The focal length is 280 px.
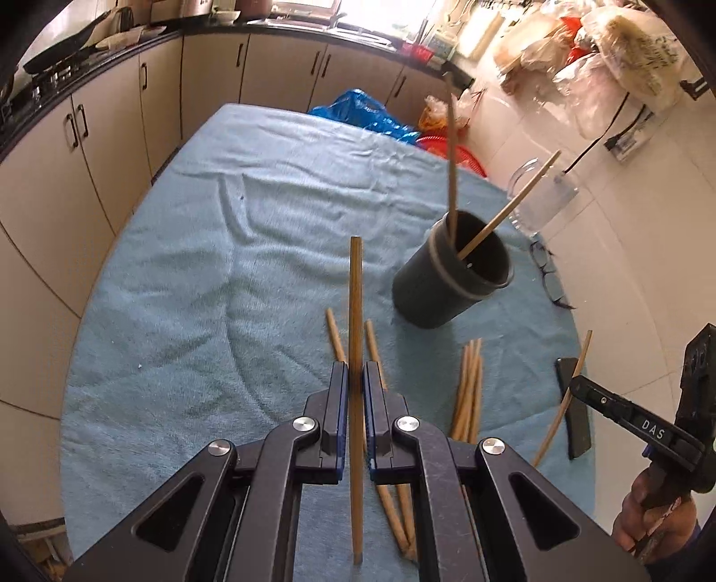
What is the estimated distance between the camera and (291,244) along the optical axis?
273mm

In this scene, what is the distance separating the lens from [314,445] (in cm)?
7.3

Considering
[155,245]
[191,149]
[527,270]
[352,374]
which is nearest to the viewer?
[352,374]

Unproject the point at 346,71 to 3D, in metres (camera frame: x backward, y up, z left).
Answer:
(-0.959, 1.052, 0.046)

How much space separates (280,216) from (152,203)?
0.515 ft

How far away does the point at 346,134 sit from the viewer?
0.420 meters

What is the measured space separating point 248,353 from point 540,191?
1.784ft

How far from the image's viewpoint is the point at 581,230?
1.657ft

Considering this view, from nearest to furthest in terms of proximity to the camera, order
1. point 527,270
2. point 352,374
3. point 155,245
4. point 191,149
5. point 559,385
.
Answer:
point 352,374 → point 155,245 → point 191,149 → point 559,385 → point 527,270

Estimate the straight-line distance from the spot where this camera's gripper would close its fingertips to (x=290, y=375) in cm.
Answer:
10.0

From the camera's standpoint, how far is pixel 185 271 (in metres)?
0.219

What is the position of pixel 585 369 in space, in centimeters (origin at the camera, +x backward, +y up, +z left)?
(-35.8, -12.8, -41.5)

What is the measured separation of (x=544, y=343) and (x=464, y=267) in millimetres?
268

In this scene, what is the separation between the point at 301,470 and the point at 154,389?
175mm

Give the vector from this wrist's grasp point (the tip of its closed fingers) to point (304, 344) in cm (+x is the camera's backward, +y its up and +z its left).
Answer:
(-9.8, -0.4, 4.4)

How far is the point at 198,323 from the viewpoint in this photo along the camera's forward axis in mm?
203

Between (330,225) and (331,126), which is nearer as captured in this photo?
(330,225)

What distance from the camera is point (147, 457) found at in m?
0.136

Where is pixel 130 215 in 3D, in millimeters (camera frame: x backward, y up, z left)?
(-918, 387, 1048)

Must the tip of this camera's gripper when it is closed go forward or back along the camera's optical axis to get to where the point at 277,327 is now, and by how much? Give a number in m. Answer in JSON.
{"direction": "forward", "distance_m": 0.097}

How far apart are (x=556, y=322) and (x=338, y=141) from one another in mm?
476

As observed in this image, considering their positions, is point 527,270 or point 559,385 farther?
point 527,270

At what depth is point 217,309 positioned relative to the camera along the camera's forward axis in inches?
8.45

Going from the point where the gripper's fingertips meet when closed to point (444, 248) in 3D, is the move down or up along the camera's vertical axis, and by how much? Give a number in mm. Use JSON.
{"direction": "up", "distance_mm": 73}

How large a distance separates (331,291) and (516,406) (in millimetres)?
255

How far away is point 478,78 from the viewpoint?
89.6 cm

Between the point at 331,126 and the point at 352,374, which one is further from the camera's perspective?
the point at 331,126
